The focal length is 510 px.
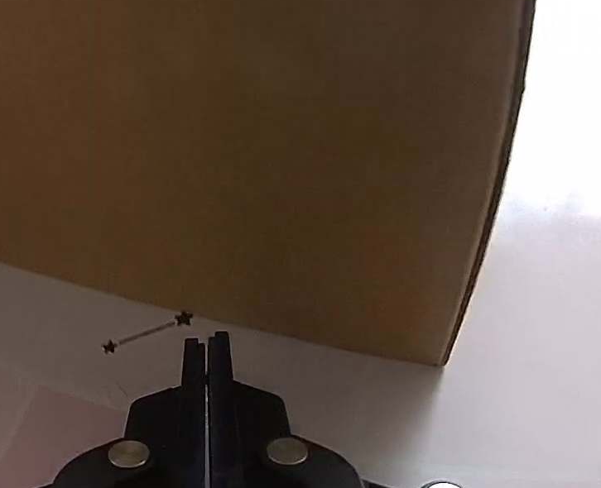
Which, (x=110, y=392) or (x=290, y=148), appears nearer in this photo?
(x=290, y=148)

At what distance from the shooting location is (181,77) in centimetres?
8.3

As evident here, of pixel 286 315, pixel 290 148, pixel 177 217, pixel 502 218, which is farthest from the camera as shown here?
pixel 502 218

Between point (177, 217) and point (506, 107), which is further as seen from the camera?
point (177, 217)

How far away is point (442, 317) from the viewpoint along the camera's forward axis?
119 mm

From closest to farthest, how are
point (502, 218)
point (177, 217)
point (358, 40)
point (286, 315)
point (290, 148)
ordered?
point (358, 40)
point (290, 148)
point (177, 217)
point (286, 315)
point (502, 218)

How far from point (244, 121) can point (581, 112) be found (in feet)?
0.639

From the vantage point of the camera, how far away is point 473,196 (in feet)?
0.289

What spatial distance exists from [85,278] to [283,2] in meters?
0.126

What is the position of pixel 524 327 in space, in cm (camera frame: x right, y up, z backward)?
(6.9, -2.5, -14.3)

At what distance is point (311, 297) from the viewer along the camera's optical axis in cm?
12.8

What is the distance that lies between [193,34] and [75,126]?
0.040 meters

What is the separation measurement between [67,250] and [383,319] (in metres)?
0.098

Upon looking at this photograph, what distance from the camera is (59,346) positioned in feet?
0.496

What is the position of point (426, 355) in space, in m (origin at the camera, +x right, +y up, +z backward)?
(0.035, -0.030, -0.134)

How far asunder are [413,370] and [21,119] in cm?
12.1

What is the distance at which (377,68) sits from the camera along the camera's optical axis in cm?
7.3

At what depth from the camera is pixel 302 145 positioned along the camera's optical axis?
0.089 metres

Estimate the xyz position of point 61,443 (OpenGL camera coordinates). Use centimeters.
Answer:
(-6.7, -5.9, -12.8)

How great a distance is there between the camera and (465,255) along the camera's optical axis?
0.100 meters

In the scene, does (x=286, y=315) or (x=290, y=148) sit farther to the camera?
(x=286, y=315)

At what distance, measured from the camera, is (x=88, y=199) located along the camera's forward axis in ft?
0.398

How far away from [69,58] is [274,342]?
0.098 meters
